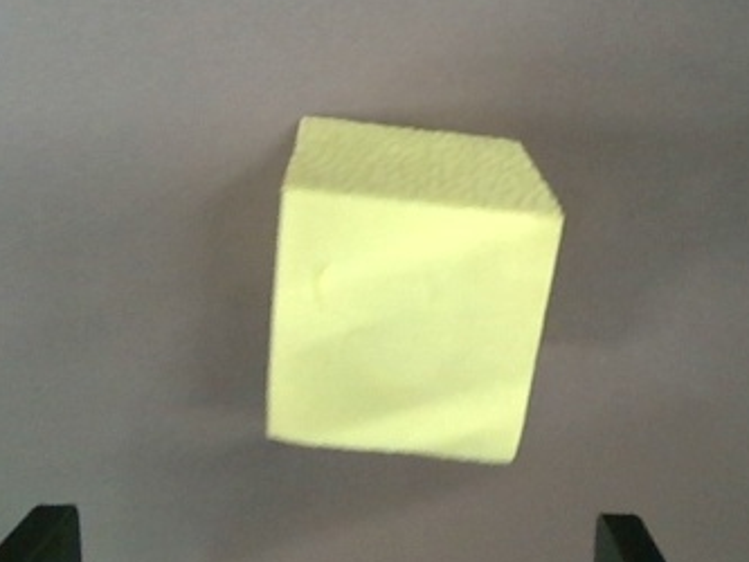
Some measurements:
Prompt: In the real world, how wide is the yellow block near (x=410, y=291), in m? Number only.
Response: 0.059

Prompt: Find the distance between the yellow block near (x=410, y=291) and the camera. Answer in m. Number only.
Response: 0.186

